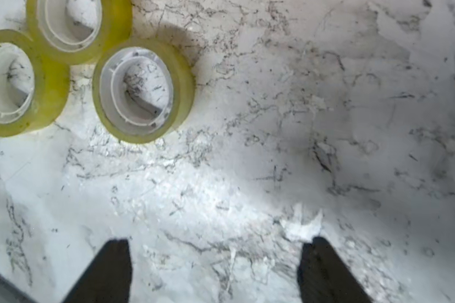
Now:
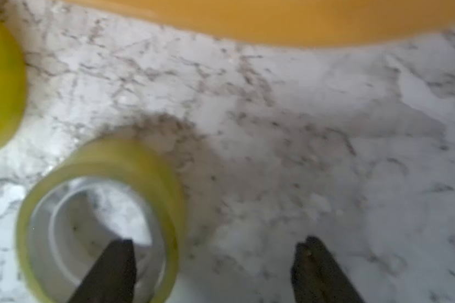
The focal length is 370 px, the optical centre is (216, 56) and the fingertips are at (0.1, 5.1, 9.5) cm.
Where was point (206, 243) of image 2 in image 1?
[240, 125]
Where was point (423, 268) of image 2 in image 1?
[390, 151]
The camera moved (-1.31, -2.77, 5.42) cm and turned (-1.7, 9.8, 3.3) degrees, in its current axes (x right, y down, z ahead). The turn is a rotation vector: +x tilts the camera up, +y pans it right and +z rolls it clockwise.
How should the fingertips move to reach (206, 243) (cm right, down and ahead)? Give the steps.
In image 1: (240, 125)
Lens distortion: small
Without the rotation = (240, 125) rotated by (1.7, -9.8, -3.3) degrees = (180, 114)
Disparity in y = 114 - 243 = -129 px
Pixels from centre = 114 - 56 = 58 px
Depth = (focal length * move down - pixels from centre * move ahead) / disparity = (370 * (-2.77) - 58 * 5.42) / (-129) = (-1024.9 - 314.36) / (-129) = -1339.26 / (-129) = 10.4 cm
Right of the camera ~ -0.3 cm
Down from the camera ~ 4.9 cm
Offset = (right, down, depth) - fingertips = (-0.3, 4.9, 10.4) - (0.1, 5.1, 9.5) = (-0.4, -0.2, 0.9) cm
If I closed now, would that point be between the fingertips? maybe
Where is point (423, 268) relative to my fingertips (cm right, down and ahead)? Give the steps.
In image 1: (390, 151)
Lens distortion: small
Without the rotation = (390, 151) rotated by (1.7, -9.8, -3.3) degrees = (321, 126)
Disparity in y = 126 - 268 = -142 px
Pixels from centre = 126 - 56 = 70 px
Depth = (focal length * move down - pixels from centre * move ahead) / disparity = (370 * (-2.77) - 70 * 5.42) / (-142) = (-1024.9 - 379.4) / (-142) = -1404.3 / (-142) = 9.9 cm
Right of the camera ~ 5.5 cm
Down from the camera ~ 5.3 cm
Offset = (right, down, depth) - fingertips = (5.5, 5.3, 9.9) - (0.1, 5.1, 9.5) = (5.4, 0.2, 0.4) cm
If I closed now, would that point be between the fingertips? no
